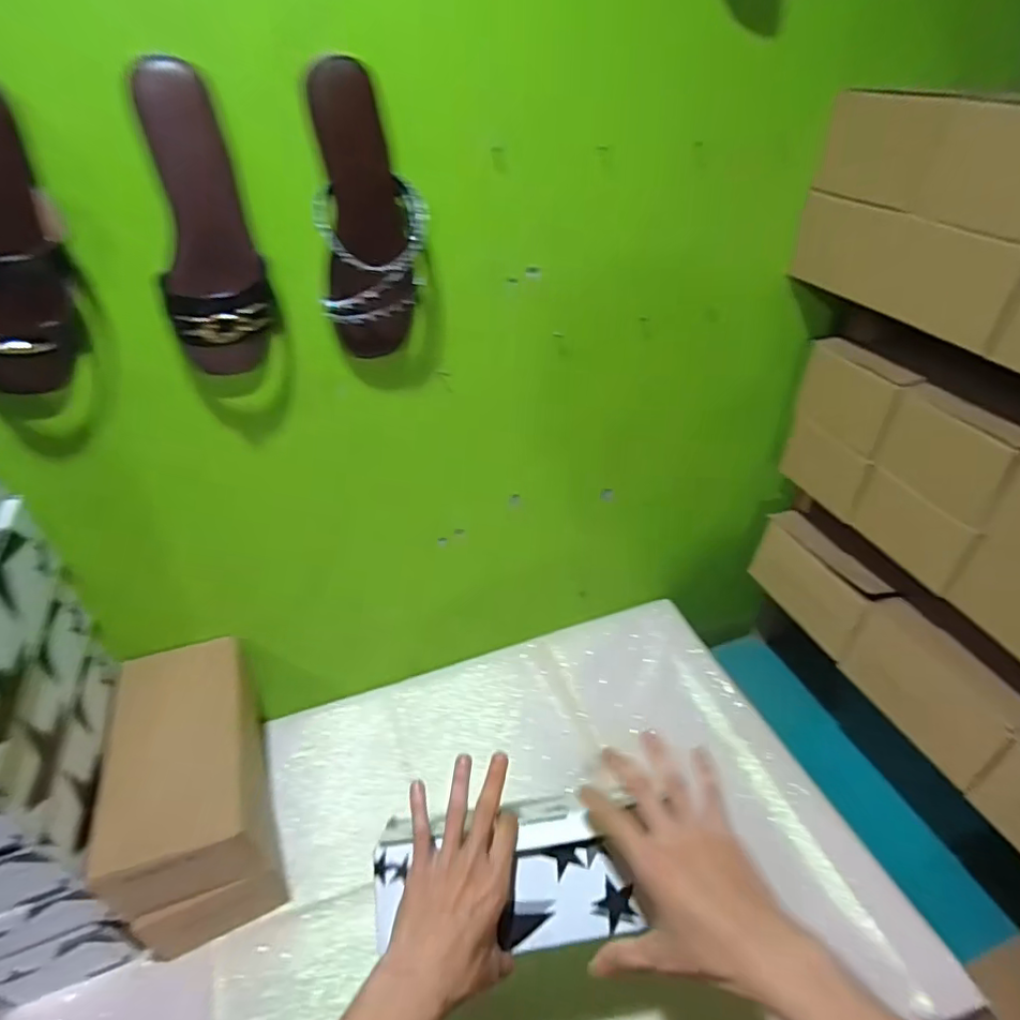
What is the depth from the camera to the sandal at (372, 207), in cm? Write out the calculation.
Edges: (352, 57), (382, 356)
Actual span parallel to the image plane ≈ 27.6 cm
Span in the image = √((382 - 352)² + (356 - 57)²) = 301 px
Focal length ≈ 600 px
Distance from the camera = focal length × actual span / span in the image = 600 × 27.6 / 301 = 55.0 cm
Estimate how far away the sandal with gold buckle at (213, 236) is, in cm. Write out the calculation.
Edges: (146, 56), (242, 374)
Actual span parallel to the image plane ≈ 28.3 cm
Span in the image = √((242 - 146)² + (374 - 56)²) = 332 px
Distance from the camera = focal length × actual span / span in the image = 600 × 28.3 / 332 = 51.1 cm
